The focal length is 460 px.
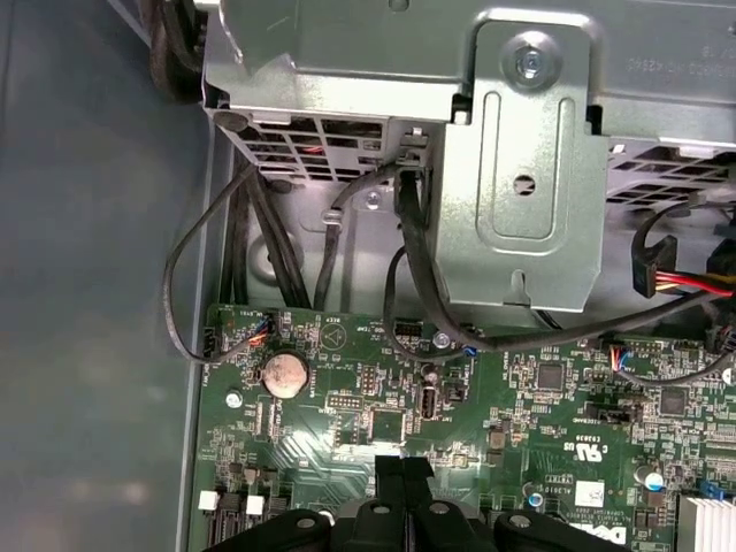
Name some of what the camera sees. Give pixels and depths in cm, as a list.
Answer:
- coin battery (283, 370): 20.7 cm
- silver drive cage (518, 151): 13.2 cm
- motherboard (344, 403): 21.2 cm

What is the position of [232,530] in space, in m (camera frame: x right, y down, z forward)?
(-0.061, 0.112, 0.203)

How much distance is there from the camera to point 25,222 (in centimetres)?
10.2

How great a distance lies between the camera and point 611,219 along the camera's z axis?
0.229 m

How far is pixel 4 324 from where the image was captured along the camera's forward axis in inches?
3.86

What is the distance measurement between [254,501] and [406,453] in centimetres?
7.0

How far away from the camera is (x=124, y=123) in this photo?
140 millimetres

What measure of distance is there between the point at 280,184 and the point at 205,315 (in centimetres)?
7.3

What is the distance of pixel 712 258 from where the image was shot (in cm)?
16.5

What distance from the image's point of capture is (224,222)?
22.7cm

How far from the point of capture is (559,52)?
0.436 feet

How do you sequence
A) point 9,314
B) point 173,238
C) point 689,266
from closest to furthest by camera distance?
point 9,314 → point 173,238 → point 689,266

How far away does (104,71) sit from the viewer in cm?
12.7

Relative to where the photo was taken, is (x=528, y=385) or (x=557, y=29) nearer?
(x=557, y=29)

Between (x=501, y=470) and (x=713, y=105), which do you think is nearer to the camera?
(x=713, y=105)

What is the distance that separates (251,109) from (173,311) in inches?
3.35

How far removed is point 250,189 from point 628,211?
0.618ft

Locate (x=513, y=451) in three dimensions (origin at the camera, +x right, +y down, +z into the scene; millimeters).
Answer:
(68, 79, 211)
